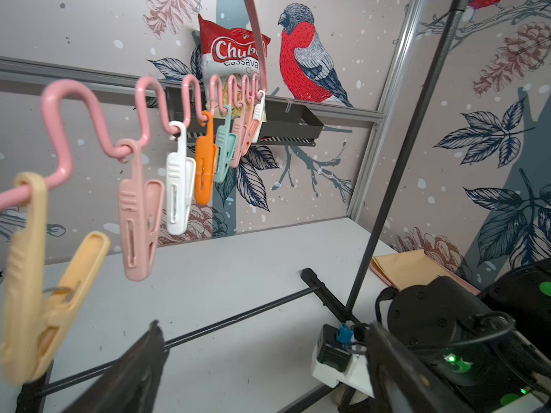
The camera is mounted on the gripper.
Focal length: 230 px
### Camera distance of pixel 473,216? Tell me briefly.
About 74.1 cm.

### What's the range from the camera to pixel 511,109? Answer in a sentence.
I'd estimate 64.3 cm.

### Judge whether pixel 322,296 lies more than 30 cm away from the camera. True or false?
True.

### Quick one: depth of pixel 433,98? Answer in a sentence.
I'd estimate 79.4 cm.

